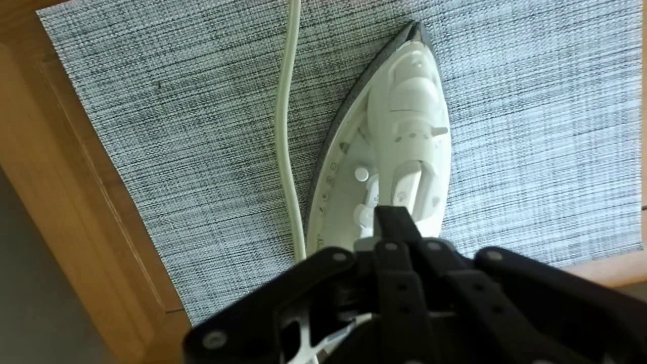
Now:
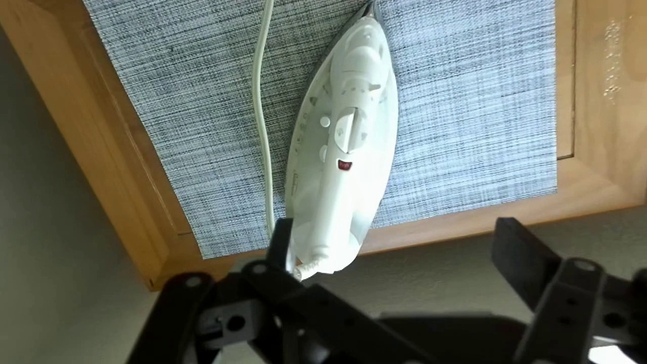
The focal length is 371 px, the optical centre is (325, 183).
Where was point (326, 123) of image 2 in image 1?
[364, 176]
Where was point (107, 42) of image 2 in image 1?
[75, 78]
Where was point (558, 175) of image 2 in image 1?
[641, 229]
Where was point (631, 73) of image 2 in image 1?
out of view
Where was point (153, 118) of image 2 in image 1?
[135, 170]
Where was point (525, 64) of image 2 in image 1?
[603, 96]
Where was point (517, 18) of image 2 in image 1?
[595, 40]
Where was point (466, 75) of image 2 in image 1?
[531, 110]
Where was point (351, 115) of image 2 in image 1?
[417, 173]
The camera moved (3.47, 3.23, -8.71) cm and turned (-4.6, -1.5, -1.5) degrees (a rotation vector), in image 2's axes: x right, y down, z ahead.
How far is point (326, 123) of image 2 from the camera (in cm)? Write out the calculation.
Same point in image 1: (364, 176)
Lens distortion: small
Without the rotation = (364, 176) rotated by (4.6, 1.5, 1.5) degrees = (375, 147)
Disparity in x = 375 − 326 = 49 px
Pixels from centre = 375 − 325 = 50 px
Depth = (focal length × move right − pixels from centre × move ahead) ÷ disparity = (371 × 3.47 − 50 × (-8.71)) ÷ 49 = (1287.37 − (-435.5)) ÷ 49 = 1722.87 ÷ 49 = 35.2 cm
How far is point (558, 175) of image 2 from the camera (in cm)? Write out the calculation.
Same point in image 1: (641, 229)
Lens distortion: small
Without the rotation = (641, 229) rotated by (4.6, 1.5, 1.5) degrees = (655, 208)
Disparity in x = 655 − 558 = 97 px
Pixels from centre = 655 − 325 = 330 px
Depth = (focal length × move right − pixels from centre × move ahead) ÷ disparity = (371 × 3.47 − 330 × (-8.71)) ÷ 97 = (1287.37 − (-2874.3)) ÷ 97 = 4161.67 ÷ 97 = 42.9 cm
